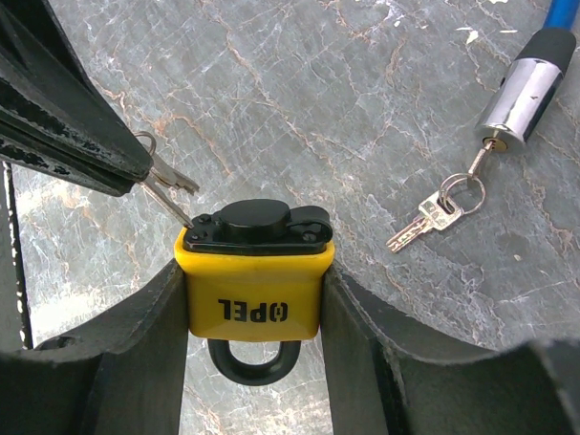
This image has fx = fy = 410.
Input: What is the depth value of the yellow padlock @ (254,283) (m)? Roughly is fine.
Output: That's 0.13 m.
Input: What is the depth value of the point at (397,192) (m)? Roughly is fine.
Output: That's 0.23 m.
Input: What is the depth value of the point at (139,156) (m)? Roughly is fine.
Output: That's 0.11 m.
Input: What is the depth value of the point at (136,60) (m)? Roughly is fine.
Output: That's 0.30 m.
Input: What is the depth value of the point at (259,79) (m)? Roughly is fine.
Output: That's 0.27 m.
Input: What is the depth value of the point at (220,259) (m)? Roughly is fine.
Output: That's 0.12 m.
